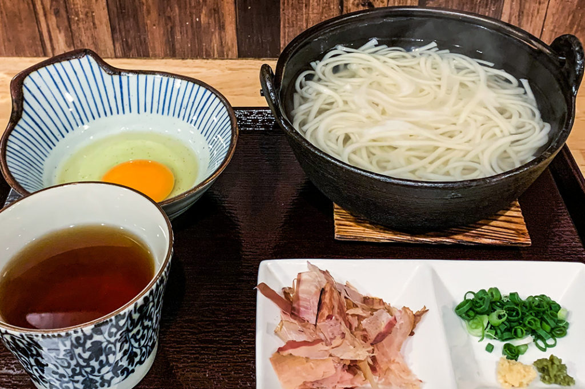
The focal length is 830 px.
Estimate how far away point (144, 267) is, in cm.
41.9
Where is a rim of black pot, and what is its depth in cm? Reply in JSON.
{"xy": [423, 13], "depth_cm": 53.3}
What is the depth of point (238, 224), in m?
0.498
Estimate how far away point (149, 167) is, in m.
0.516
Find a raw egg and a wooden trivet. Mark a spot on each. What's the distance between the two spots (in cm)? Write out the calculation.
Raw egg: at (135, 164), depth ~ 51.8 cm
Wooden trivet: at (463, 235), depth ~ 48.5 cm
Difference across the image ~ 20.3 cm
Depth difference = 51.8 - 48.5 = 3.3 cm
Straight-line distance = sqrt(difference across the image**2 + depth difference**2) = sqrt(20.3**2 + 3.3**2) = 20.6 cm
